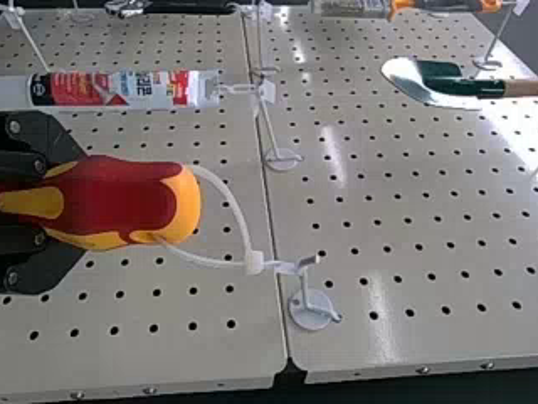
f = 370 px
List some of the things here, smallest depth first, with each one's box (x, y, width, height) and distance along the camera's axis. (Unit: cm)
- metal pegboard hook: [276, 256, 67, 76], 27.9 cm
- white zip tie: [217, 84, 42, 10], 32.2 cm
- metal pegboard hook: [217, 77, 87, 95], 38.4 cm
- metal pegboard hook: [71, 0, 25, 24], 59.5 cm

